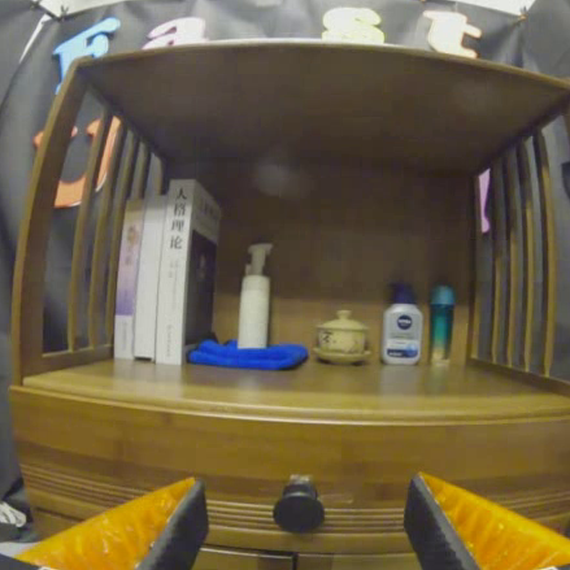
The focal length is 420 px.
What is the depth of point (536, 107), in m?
0.375
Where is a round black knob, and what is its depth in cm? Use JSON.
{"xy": [296, 512], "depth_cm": 26.5}
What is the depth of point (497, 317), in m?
0.550
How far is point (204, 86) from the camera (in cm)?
39.9
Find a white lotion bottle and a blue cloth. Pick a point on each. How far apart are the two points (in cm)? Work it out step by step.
White lotion bottle: at (256, 285), depth: about 61.9 cm
Blue cloth: at (268, 360), depth: about 51.7 cm
Gap in the image plane: about 12.0 cm
Depth gap = 61.9 - 51.7 = 10.2 cm
Distance = sqrt(gap in the image plane^2 + depth gap^2) = sqrt(12.0^2 + 10.2^2) = 15.7 cm
